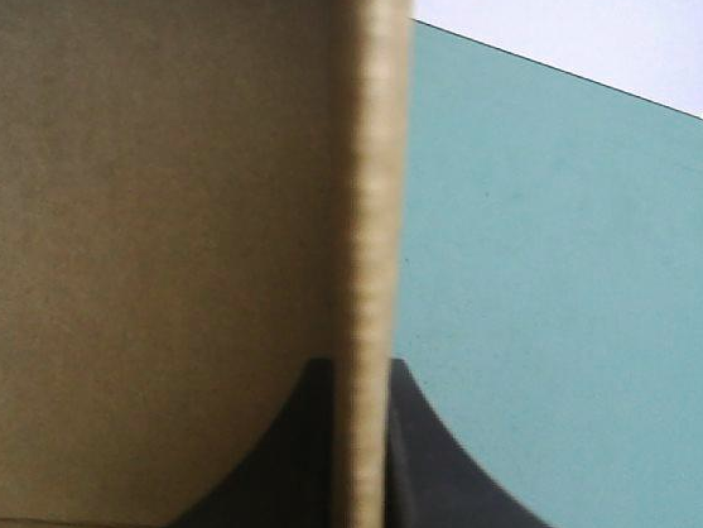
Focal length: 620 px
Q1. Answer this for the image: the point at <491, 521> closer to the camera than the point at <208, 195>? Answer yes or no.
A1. Yes.

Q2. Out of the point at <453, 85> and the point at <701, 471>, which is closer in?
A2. point at <701, 471>

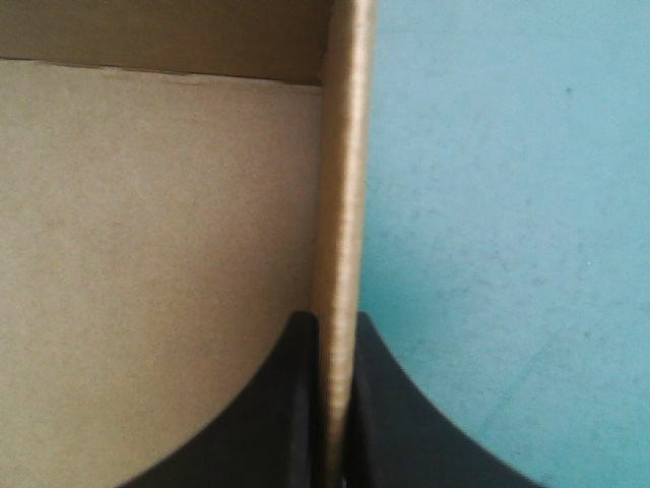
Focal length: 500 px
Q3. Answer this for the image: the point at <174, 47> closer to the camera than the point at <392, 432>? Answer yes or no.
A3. No.

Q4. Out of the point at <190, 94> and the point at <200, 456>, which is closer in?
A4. point at <200, 456>

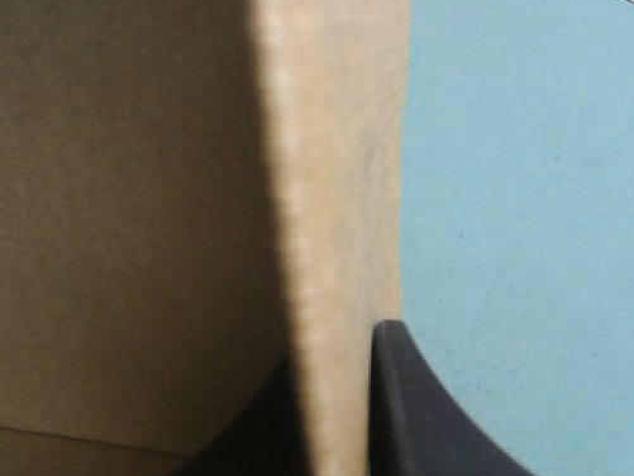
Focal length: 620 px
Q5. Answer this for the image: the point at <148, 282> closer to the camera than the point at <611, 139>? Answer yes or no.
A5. Yes.

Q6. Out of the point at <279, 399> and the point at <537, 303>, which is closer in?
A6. point at <279, 399>

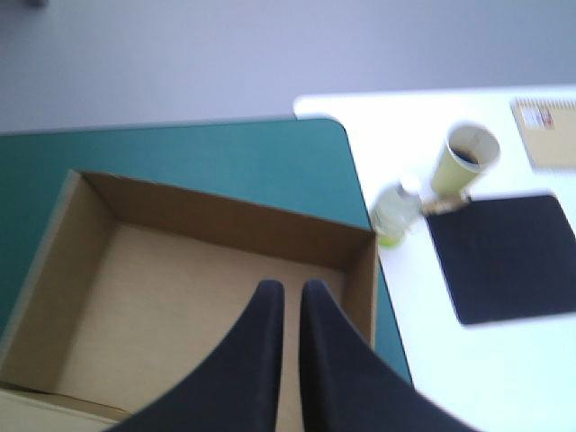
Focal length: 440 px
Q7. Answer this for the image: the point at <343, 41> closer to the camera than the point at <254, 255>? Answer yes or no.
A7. No.

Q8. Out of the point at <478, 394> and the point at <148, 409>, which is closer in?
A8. point at <148, 409>

